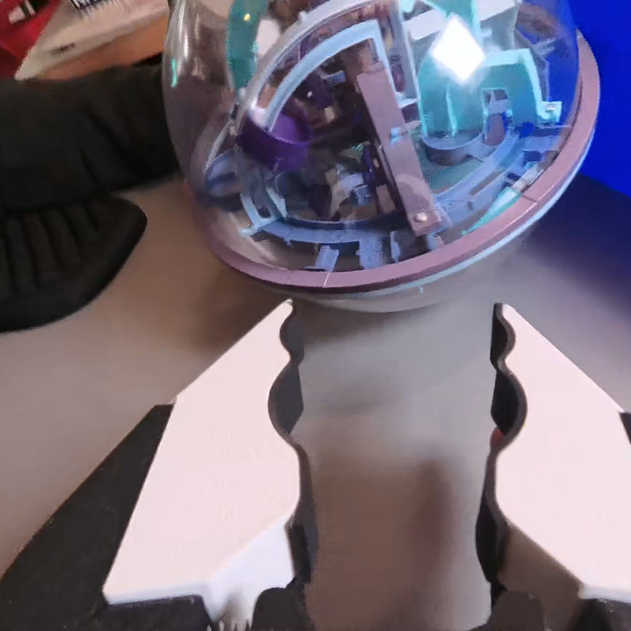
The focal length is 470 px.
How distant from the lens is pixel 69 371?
304 millimetres

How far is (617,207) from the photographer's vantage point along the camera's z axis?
0.714 ft

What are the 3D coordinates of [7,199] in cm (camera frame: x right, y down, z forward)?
(-23.9, -9.0, 44.0)

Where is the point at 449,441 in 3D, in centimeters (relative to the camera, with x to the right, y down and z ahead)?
(5.4, 5.0, 17.4)

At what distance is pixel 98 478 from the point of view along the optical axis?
83 mm

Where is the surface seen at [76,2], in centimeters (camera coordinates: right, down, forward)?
(-40.1, -54.7, 96.4)

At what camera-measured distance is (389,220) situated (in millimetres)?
139

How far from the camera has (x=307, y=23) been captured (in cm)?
13.6

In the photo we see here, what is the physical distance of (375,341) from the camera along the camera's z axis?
0.224 metres

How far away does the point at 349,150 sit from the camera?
13.9cm

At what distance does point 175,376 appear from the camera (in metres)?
0.264

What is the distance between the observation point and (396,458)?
0.178 m
